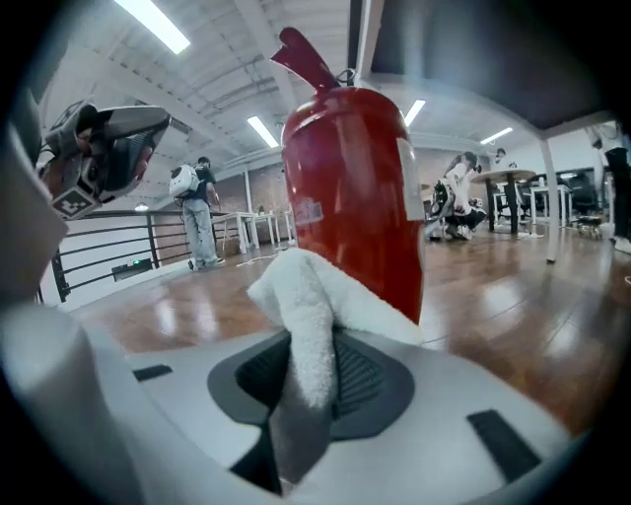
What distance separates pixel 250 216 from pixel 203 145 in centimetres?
261.5

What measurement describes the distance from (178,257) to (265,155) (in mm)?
3427

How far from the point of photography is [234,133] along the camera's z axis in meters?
2.856

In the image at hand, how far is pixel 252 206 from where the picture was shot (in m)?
4.219

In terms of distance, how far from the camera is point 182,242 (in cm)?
218.5

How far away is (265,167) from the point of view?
13.046 ft

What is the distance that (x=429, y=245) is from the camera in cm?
120.6

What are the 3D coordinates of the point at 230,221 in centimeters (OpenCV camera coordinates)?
(-174.1, -61.5, 278.6)

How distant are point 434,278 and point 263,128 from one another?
339.4cm

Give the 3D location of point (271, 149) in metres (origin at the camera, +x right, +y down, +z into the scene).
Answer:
(-1.170, -2.756, 3.477)

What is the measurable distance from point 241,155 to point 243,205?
1.489 m

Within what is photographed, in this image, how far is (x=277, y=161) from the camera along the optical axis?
3.881m

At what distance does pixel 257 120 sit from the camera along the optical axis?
6.716 feet

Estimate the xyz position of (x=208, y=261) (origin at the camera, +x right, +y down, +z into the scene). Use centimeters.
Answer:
(-149.6, 14.9, 183.0)

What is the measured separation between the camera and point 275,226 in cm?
417.0

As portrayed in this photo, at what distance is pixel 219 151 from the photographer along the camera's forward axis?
333.0 cm
